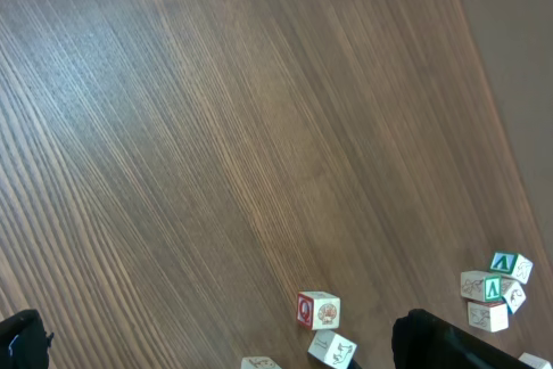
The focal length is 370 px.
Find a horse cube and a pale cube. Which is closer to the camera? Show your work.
Horse cube: at (332, 347), depth ≈ 35.5 cm
Pale cube: at (487, 313), depth ≈ 43.8 cm
Comparison: 35.5 < 43.8
Answer: horse cube
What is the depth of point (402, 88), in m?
0.429
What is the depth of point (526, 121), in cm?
50.2
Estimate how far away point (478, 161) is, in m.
0.472
